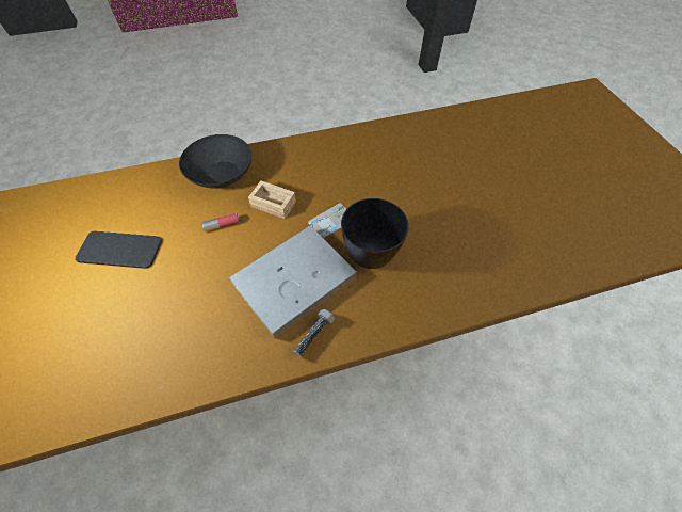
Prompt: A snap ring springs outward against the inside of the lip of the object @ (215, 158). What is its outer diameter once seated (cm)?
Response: 15.0

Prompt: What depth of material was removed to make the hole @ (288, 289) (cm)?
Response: 0.3

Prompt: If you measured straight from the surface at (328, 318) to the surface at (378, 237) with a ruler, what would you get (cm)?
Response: 20.3

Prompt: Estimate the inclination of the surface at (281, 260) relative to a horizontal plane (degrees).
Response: 0

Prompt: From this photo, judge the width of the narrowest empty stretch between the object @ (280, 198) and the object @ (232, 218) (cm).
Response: 3.7

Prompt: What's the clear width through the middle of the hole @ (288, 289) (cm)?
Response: 3.7

